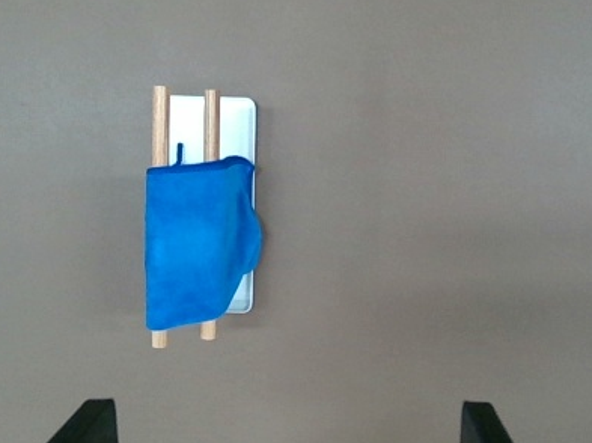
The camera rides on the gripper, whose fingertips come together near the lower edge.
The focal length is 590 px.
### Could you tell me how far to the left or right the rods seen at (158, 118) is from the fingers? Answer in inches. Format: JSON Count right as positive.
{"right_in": -5.6}

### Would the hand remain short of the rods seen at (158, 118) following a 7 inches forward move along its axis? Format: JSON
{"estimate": true}

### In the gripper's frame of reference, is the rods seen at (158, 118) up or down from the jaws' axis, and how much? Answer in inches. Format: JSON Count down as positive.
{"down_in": -4.7}

